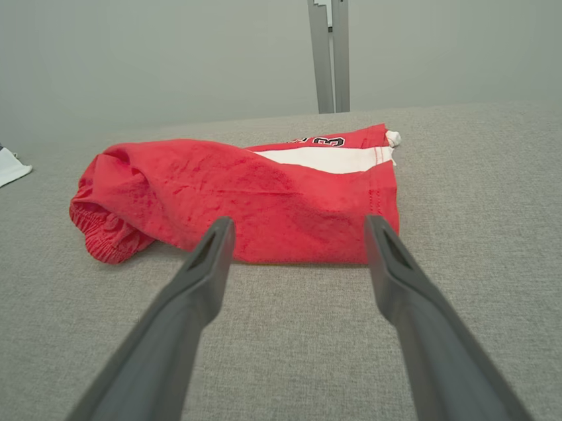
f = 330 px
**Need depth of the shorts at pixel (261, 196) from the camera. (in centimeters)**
Looks like 24.2 cm.

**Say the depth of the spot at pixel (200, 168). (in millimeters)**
Roughly 255 mm.

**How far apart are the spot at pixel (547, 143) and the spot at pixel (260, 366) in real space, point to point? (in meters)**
The distance is about 0.350 m.

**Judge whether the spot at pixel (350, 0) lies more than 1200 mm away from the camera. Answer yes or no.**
No.

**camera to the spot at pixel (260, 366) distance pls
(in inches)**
The depth is 7.7 in.

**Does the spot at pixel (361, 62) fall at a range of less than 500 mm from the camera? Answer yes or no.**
No.

